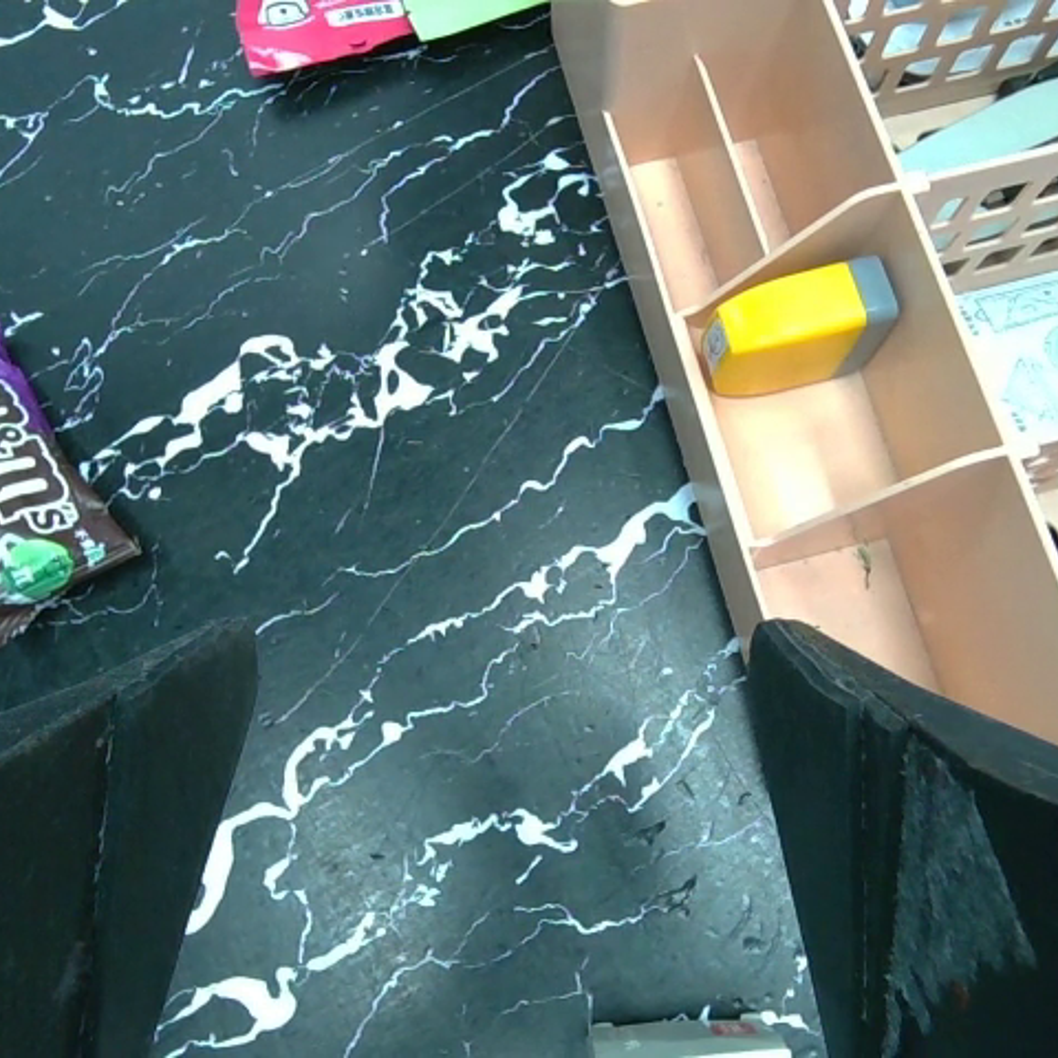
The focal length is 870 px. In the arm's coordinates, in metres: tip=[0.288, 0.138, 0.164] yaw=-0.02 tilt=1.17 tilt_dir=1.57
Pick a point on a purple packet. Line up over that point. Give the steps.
Purple packet: at (27, 530)
Spot straight below the gripper: (529, 712)
Gap right in the picture ≈ -0.163 m
Gap up in the picture ≈ 0.057 m
Picture right, in the arm's axes = (cos(yaw), sin(yaw)) = (cos(-0.02), sin(-0.02)) = (1.000, -0.020)
Picture up, in the arm's axes = (-sin(yaw), cos(yaw)) = (0.020, 1.000)
Move = gap right × picture right + gap up × picture up = -0.163 × (1.000, -0.020) + 0.057 × (0.020, 1.000) = (-0.162, 0.060) m
New position = tip + move = (0.288, 0.138) + (-0.162, 0.060) = (0.126, 0.198) m
Distance to move = √((-0.162)² + 0.060²) = 0.173 m
Lined up before the move (within 0.02 m)? 0.173 ≥ 0.02, so no
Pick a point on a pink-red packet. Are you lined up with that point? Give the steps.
Pink-red packet: at (300, 42)
Spot straight below the gripper: (529, 712)
Gap right in the picture ≈ -0.091 m
Gap up in the picture ≈ 0.259 m
Picture right, in the arm's axes = (cos(yaw), sin(yaw)) = (cos(-0.02), sin(-0.02)) = (1.000, -0.020)
Picture up, in the arm's axes = (-sin(yaw), cos(yaw)) = (0.020, 1.000)
Move = gap right × picture right + gap up × picture up = -0.091 × (1.000, -0.020) + 0.259 × (0.020, 1.000) = (-0.086, 0.261) m
New position = tip + move = (0.288, 0.138) + (-0.086, 0.261) = (0.202, 0.399) m
Distance to move = √((-0.086)² + 0.261²) = 0.275 m
Lined up (within 0.02 m)? 0.275 ≥ 0.02, so no
